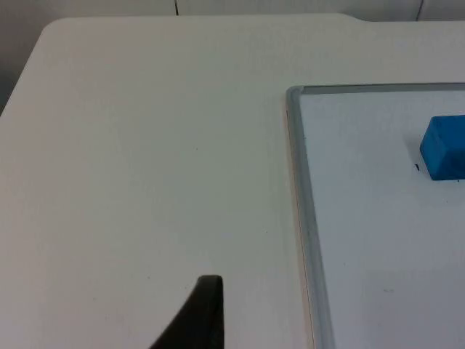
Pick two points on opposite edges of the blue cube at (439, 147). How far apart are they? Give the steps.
Actual span ~ 6.9 cm
Edges: (439, 115), (439, 180)
Span in the image = 180 - 115 = 65 px
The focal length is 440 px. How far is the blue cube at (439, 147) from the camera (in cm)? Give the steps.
Distance = focal length * actual span / span in the image = 440 * 6.9 / 65 = 46.7 cm
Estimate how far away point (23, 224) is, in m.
0.461
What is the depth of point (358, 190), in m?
0.484
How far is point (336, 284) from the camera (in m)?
0.412
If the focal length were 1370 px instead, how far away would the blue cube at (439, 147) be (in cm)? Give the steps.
Distance = focal length * actual span / span in the image = 1370 * 6.9 / 65 = 145.4 cm
